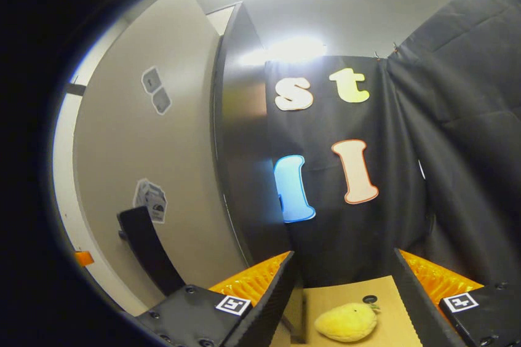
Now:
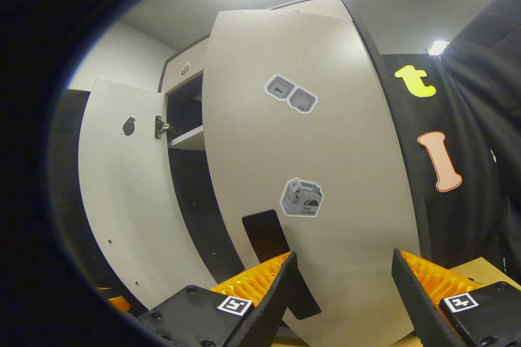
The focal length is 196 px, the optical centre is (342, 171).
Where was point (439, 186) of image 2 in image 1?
[348, 198]
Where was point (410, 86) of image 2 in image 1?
[342, 90]
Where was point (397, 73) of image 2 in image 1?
[332, 76]
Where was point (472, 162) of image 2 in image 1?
[396, 174]
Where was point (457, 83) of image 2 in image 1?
[396, 89]
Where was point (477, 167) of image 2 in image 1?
[400, 179]
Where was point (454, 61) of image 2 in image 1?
[398, 65]
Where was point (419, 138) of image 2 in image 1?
[334, 146]
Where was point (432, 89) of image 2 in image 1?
[365, 94]
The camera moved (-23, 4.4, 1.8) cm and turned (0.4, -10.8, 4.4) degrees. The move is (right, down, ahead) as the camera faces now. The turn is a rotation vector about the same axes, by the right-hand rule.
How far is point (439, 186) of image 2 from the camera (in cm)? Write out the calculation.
In image 1: (348, 198)
Lens distortion: too large to triangulate
Estimated depth ~ 76.9 cm
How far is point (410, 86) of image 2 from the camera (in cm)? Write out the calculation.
In image 1: (342, 90)
Lens distortion: too large to triangulate
Estimated depth ~ 91.4 cm
